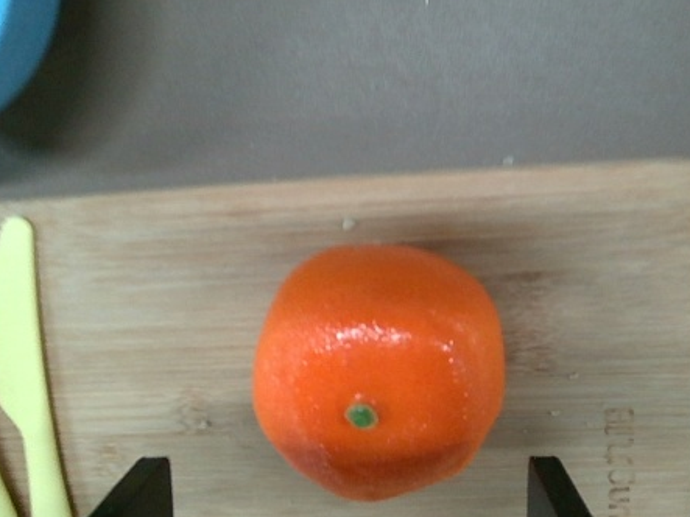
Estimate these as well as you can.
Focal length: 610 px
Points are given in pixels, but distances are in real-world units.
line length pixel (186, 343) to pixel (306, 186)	7.3 centimeters
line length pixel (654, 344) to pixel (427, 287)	9.1 centimeters
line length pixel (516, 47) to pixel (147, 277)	15.2 centimeters
